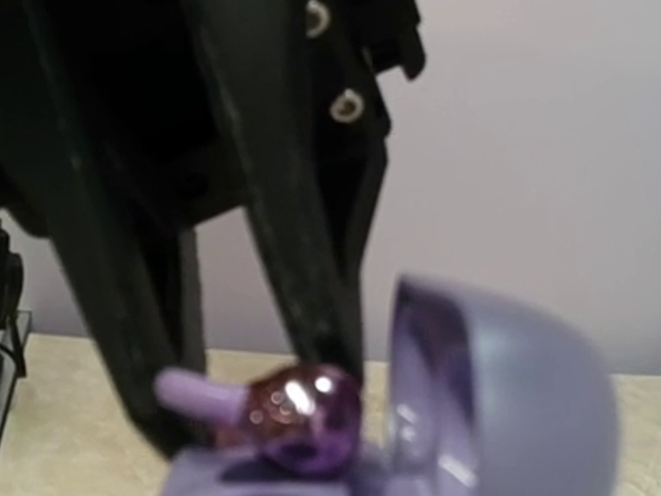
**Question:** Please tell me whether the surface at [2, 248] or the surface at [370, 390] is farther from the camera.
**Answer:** The surface at [370, 390] is more distant.

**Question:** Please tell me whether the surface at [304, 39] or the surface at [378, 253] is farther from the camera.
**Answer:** The surface at [378, 253] is more distant.

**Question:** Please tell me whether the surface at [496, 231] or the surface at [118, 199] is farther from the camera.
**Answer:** The surface at [496, 231] is more distant.

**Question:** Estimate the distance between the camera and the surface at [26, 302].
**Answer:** The camera is 788 millimetres from the surface at [26, 302].

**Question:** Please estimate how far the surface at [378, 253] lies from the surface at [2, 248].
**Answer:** It comes to 420 millimetres.

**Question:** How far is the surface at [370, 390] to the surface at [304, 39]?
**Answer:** Somewhere around 661 millimetres.

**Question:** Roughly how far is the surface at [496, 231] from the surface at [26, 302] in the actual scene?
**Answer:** Close to 472 millimetres.

